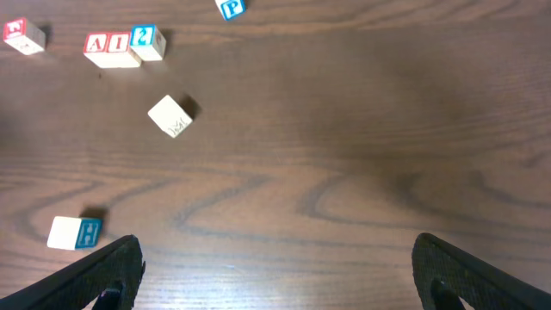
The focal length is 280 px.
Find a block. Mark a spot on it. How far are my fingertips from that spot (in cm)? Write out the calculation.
Where the fingertips would meet: pixel (272, 256), depth: about 9.5 cm
Block: pixel (23, 35), depth: about 36.0 cm
Forward = object depth - fingertip depth = 36.0 - 9.5 = 26.5 cm
Right of the fingertips: about -32.3 cm
Down from the fingertips: about -18.8 cm
Distance = sqrt(forward^2 + right^2 + down^2) = sqrt(26.5^2 + (-32.3)^2 + (-18.8)^2) = 45.8 cm
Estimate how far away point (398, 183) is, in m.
0.287
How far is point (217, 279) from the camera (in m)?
0.281
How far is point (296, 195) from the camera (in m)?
0.295
